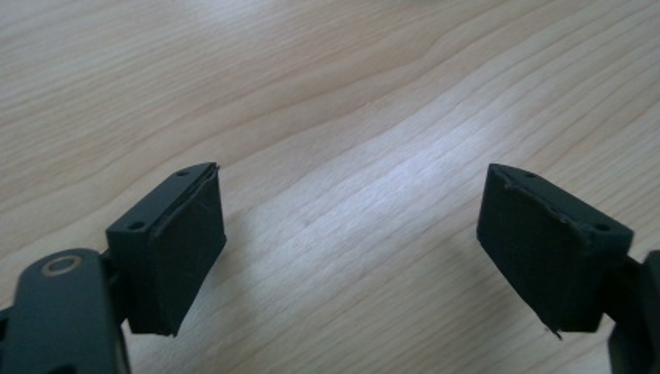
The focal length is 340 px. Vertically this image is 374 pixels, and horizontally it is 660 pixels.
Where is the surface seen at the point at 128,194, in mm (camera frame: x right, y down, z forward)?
(-70, 2, 117)

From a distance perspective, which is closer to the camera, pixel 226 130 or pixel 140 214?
pixel 140 214

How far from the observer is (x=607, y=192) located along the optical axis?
12.1 centimetres

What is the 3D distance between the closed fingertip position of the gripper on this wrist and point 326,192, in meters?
0.01

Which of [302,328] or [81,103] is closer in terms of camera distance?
[302,328]

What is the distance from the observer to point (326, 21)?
5.96 inches

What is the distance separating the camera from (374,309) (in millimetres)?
103

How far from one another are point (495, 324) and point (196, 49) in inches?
6.00

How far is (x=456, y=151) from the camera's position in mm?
126

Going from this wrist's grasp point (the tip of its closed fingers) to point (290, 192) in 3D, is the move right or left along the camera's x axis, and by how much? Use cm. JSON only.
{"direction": "left", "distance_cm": 1.9}

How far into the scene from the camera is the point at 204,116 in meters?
0.13

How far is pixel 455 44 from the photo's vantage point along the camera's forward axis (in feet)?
0.48

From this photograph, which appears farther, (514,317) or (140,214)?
(514,317)

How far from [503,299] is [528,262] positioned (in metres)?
0.03

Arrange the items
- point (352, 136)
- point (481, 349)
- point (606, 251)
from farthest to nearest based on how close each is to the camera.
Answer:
point (352, 136), point (481, 349), point (606, 251)

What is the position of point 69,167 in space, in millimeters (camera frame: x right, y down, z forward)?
(-94, -7, 120)

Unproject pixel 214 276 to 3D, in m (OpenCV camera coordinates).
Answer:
(-0.037, 0.028, 0.107)

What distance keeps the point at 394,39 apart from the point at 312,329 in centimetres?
12.2

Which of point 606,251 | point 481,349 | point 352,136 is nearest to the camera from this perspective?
point 606,251

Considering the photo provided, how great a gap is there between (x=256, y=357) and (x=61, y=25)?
161 mm

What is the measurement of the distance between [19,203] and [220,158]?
69 millimetres

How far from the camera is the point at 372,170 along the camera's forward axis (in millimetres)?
122

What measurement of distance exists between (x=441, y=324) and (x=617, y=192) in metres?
0.08

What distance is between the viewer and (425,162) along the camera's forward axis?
12.4 cm

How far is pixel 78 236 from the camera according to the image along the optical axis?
0.11 metres

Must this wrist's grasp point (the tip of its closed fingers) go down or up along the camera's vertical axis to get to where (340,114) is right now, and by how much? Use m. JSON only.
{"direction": "up", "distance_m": 0.024}

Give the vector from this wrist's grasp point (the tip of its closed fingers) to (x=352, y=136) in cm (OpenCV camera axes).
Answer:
(0.4, -1.4, 2.0)
